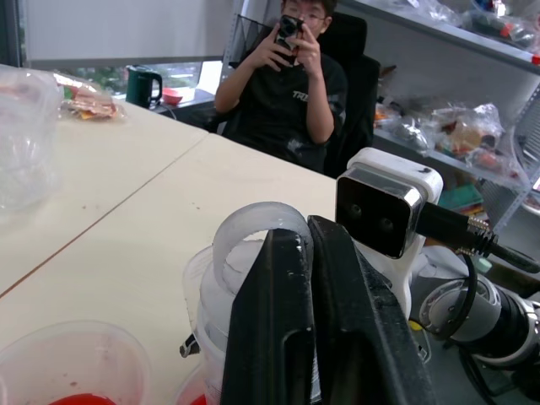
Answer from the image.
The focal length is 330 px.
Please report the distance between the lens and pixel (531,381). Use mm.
285 mm.
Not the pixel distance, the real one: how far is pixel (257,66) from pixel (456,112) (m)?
0.923 m.
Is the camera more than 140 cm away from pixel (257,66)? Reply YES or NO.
NO.
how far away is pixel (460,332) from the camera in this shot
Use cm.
25.6 cm.
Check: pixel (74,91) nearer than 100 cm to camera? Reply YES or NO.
YES.
